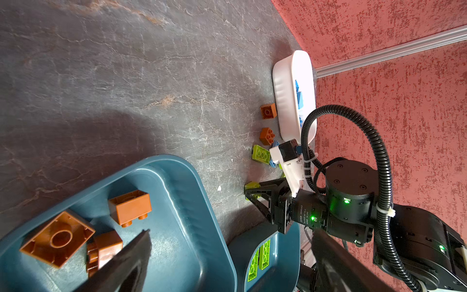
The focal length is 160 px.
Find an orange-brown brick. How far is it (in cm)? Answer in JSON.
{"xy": [266, 136], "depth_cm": 40.5}
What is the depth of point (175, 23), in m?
0.24
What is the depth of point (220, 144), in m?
0.31
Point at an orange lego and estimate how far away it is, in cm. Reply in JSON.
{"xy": [60, 237], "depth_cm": 13.9}
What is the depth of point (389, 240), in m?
0.20
